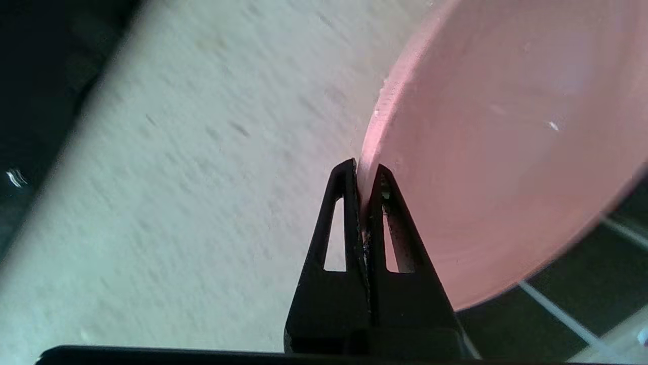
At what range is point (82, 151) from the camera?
14.8cm

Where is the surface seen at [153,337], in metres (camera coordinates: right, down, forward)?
(-0.118, 0.107, 0.229)

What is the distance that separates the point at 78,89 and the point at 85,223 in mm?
70

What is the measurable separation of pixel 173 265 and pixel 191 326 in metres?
0.062

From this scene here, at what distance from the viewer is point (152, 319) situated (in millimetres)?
219

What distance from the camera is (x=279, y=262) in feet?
0.749

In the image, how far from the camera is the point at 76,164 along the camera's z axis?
15.1 cm

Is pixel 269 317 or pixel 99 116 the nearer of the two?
pixel 99 116

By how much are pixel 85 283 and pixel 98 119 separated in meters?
0.102

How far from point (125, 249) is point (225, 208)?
5.9 centimetres

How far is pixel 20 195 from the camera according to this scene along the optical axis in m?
0.150

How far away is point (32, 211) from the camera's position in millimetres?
156

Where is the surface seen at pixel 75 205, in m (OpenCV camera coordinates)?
(-0.122, 0.010, 0.161)

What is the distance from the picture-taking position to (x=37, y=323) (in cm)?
19.1

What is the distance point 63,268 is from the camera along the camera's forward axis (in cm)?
17.7

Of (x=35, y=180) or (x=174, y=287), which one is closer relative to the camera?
(x=35, y=180)

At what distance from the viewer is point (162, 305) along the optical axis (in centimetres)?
21.6

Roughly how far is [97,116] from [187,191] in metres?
0.054

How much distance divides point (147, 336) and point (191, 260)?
2.91 inches

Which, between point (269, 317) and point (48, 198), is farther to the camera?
point (269, 317)

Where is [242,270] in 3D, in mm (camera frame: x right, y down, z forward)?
(-54, 57, 221)
